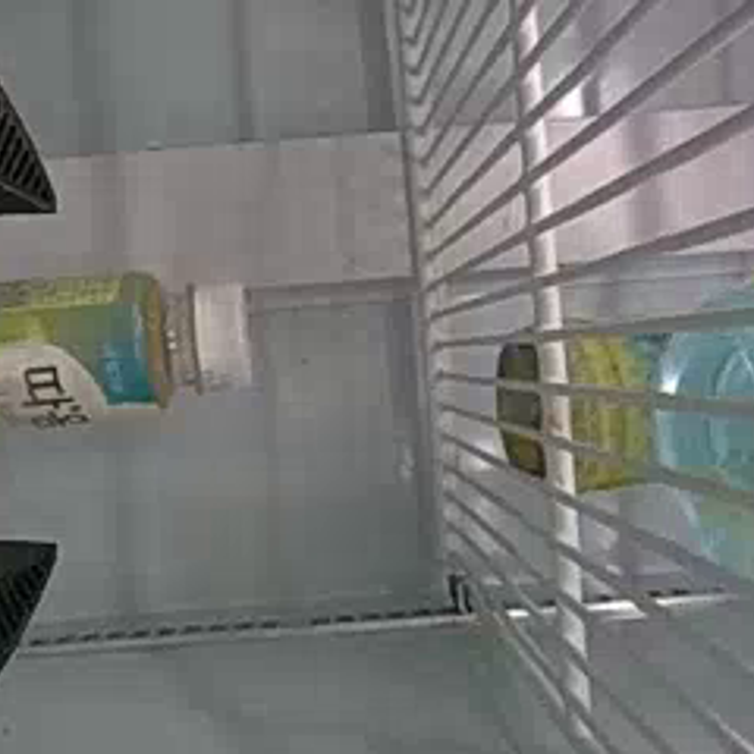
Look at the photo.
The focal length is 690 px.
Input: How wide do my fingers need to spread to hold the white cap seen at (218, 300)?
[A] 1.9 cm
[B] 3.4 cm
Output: A
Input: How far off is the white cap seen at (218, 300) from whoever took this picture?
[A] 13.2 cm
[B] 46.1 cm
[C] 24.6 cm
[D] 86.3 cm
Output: C
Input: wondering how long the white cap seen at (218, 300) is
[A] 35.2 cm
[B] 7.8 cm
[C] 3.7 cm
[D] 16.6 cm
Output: C
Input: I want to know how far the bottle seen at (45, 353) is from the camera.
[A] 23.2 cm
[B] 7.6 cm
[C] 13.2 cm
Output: A
